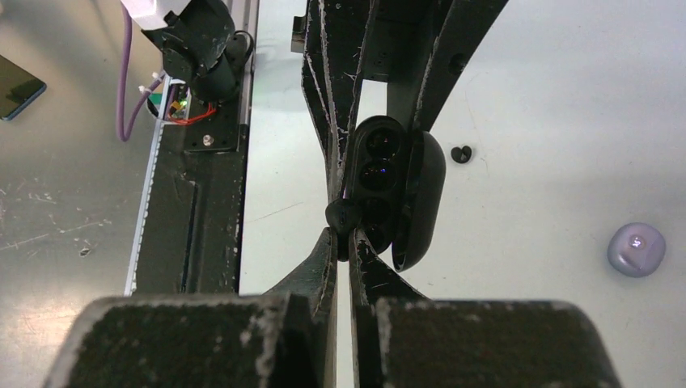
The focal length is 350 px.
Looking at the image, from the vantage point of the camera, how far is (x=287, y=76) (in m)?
0.51

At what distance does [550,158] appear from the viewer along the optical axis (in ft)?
1.46

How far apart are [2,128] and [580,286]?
78.1 centimetres

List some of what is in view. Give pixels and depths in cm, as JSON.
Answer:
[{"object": "lilac case", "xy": [637, 249], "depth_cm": 37.6}, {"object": "small black earbud", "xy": [341, 216], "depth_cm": 14.5}]

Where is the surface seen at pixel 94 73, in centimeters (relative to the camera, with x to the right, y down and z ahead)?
(-38.1, -18.5, 52.1)

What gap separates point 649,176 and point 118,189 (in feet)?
2.22

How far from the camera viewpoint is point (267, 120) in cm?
48.1

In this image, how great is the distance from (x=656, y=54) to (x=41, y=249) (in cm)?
87.0

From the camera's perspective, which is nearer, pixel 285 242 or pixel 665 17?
pixel 285 242

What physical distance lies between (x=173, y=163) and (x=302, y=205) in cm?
18.3

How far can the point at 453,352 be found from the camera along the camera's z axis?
0.102 ft

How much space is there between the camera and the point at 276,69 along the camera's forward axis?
0.51 m

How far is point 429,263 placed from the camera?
40.2 cm

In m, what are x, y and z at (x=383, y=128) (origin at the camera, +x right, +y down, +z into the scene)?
(0.016, -0.028, 0.147)

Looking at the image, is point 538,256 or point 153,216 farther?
point 153,216

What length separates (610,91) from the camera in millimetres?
479

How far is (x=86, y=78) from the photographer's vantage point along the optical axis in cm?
51.7
